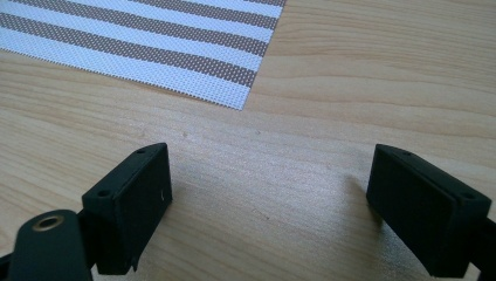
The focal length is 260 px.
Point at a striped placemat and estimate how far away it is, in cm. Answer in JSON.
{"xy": [185, 46], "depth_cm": 14.3}
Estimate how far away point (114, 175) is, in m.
0.067
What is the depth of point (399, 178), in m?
0.073
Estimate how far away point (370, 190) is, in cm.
9.9
